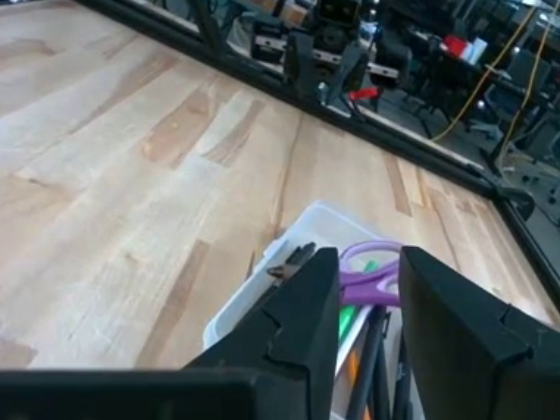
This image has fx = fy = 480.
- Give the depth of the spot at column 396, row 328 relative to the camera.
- 36.3 cm from the camera.
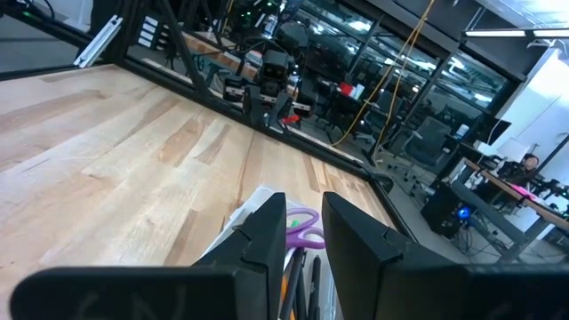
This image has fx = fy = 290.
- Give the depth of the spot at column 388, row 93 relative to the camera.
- 404.7 cm from the camera.
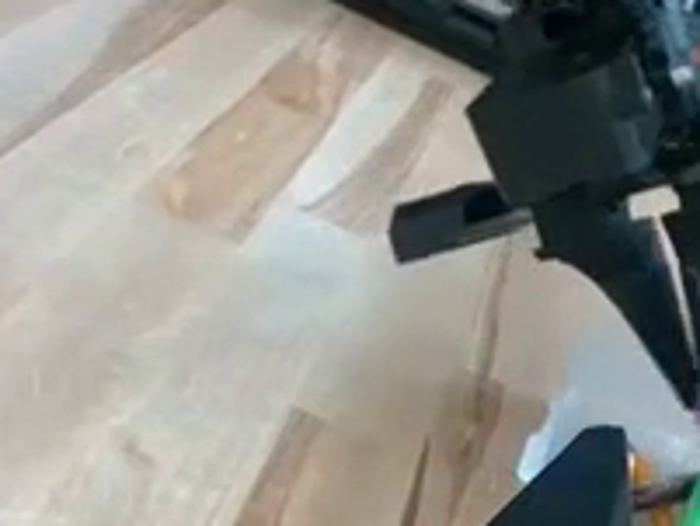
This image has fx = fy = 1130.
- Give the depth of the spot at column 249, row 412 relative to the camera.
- 36.4 cm from the camera.
